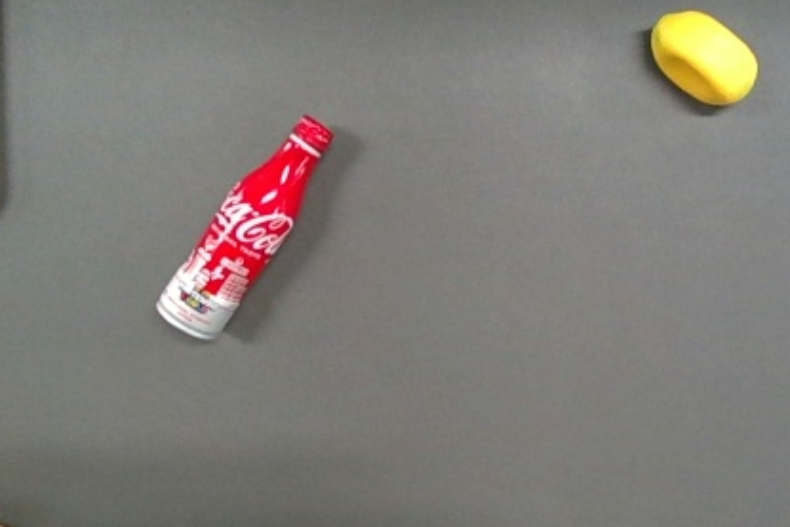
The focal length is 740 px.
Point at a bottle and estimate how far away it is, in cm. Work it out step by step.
Location: (200, 299)
Endpoints: (181, 328), (318, 123)
Span in the image = √((318 - 181)² + (328 - 123)²) = 247 px
Real span ≈ 19.0 cm
Depth = focal length × real span / span in the image = 740 × 19.0 / 247 = 56.9 cm
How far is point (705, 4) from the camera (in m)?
0.56
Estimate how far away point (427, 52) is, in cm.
56.8
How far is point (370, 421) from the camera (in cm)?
61.0
